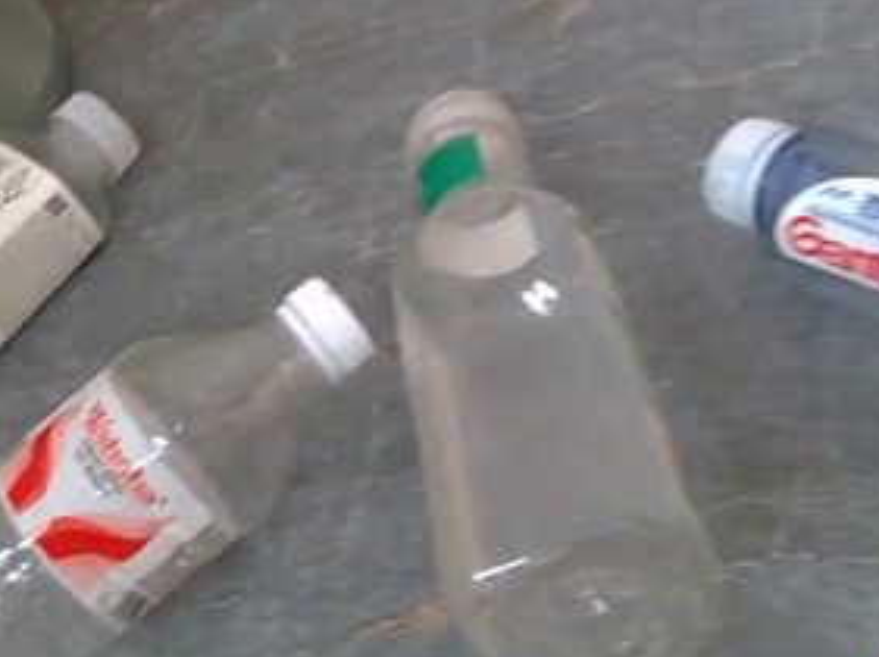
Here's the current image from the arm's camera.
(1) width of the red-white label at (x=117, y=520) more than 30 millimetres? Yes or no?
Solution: Yes.
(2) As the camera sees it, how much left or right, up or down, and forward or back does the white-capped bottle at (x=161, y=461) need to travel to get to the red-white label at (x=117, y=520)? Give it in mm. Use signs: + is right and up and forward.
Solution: [-13, -17, -2]
